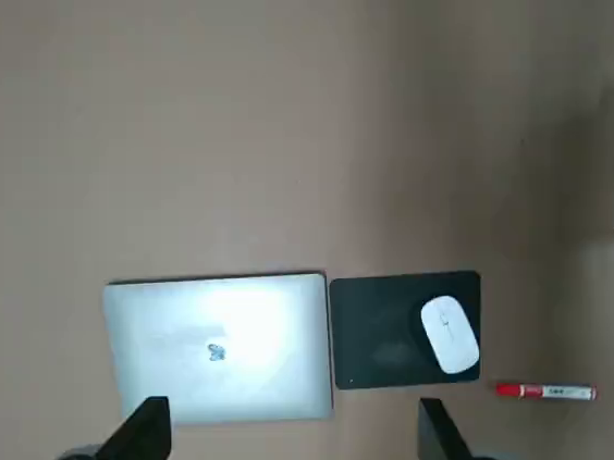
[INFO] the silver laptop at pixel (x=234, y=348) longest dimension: 302 millimetres
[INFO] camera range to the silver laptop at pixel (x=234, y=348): 589 millimetres
